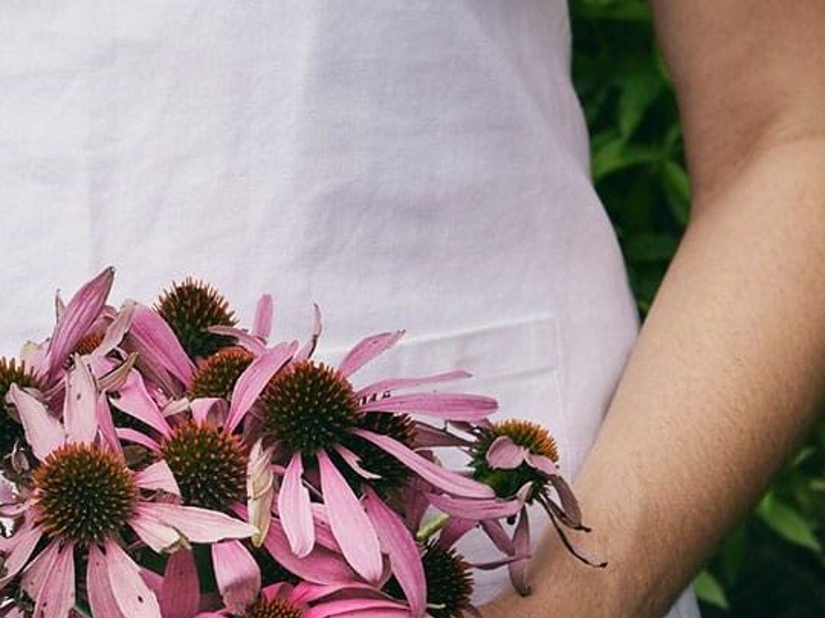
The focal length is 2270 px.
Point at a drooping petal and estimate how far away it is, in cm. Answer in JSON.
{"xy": [349, 521], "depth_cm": 71.4}
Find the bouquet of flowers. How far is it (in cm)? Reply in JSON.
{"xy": [185, 550], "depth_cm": 72.6}
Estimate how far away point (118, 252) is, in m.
0.93
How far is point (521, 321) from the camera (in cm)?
97.9
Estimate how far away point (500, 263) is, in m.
0.98
